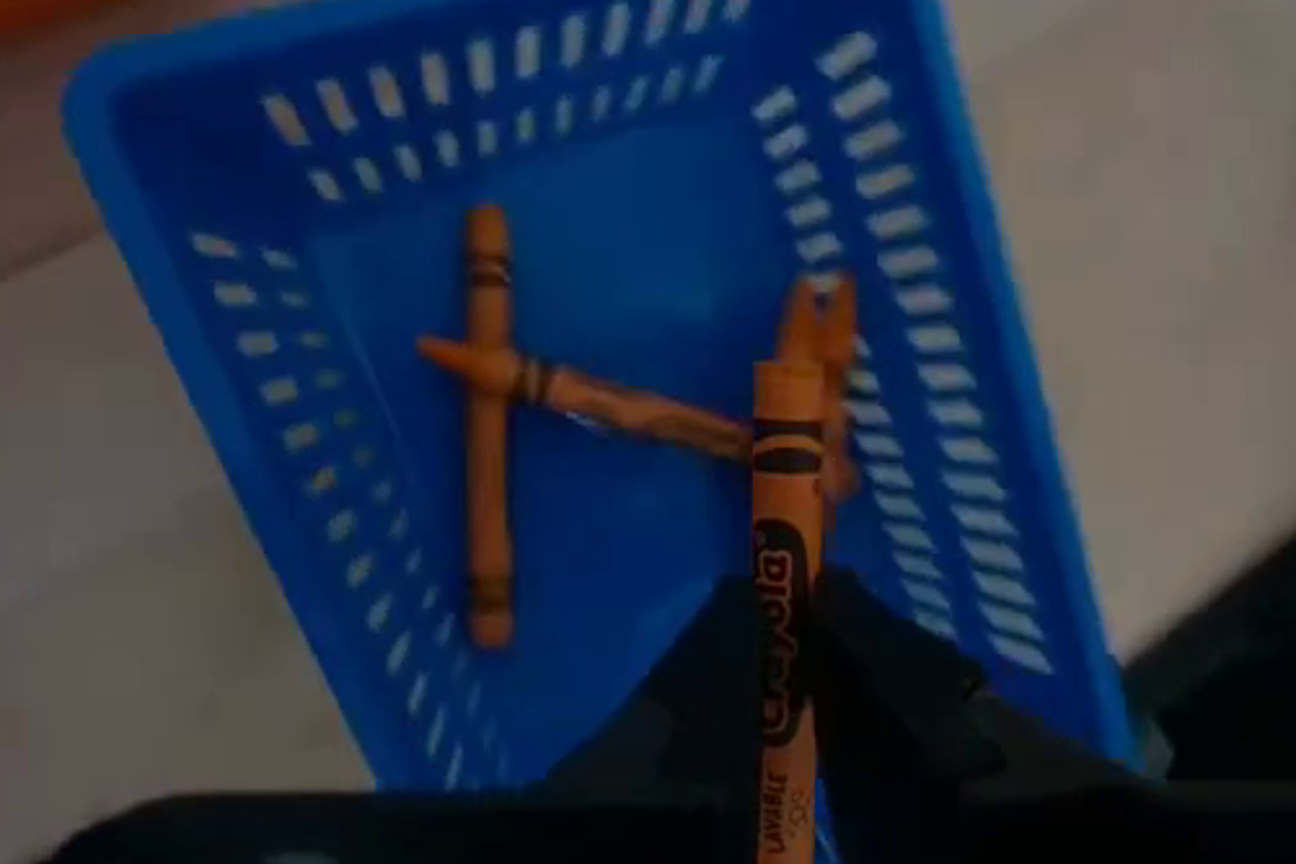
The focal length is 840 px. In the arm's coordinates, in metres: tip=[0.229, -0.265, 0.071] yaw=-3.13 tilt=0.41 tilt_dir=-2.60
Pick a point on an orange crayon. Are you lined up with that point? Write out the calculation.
Orange crayon: at (790, 456)
Going straight down, the gripper lands at: (643, 508)
Error right in the image ≈ -0.005 m (measured parallel to the ground, though from here the point appears right of the landing spot)
Error up in the image ≈ 0.021 m
Image right, in the arm's axes = (cos(yaw), sin(yaw)) = (cos(-3.13), sin(-3.13)) = (-1.000, -0.012)
Image up, in the arm's axes = (-sin(yaw), cos(yaw)) = (0.012, -1.000)
Move = error right × image right + error up × image up = -0.005 × (-1.000, -0.012) + 0.021 × (0.012, -1.000) = (0.005, -0.021) m
Target = tip + move = (0.229, -0.265) + (0.005, -0.021) = (0.234, -0.286) m
Length of the move = √(0.005² + (-0.021)²) = 0.022 m
Lined up (within 0.02 m)? 0.022 ≥ 0.02, so no
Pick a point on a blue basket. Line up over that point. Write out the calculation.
Blue basket: at (715, 135)
Going straight down, the gripper lands at: (643, 508)
Error right in the image ≈ 0.015 m
Error up in the image ≈ 0.077 m
Image right, in the arm's axes = (cos(yaw), sin(yaw)) = (cos(-3.13), sin(-3.13)) = (-1.000, -0.012)
Image up, in the arm's axes = (-sin(yaw), cos(yaw)) = (0.012, -1.000)
Move = error right × image right + error up × image up = 0.015 × (-1.000, -0.012) + 0.077 × (0.012, -1.000) = (-0.014, -0.077) m
Target = tip + move = (0.229, -0.265) + (-0.014, -0.077) = (0.215, -0.342) m
Length of the move = √((-0.014)² + (-0.077)²) = 0.078 m
Lined up to begin with (within 0.02 m)? 0.078 ≥ 0.02, so no
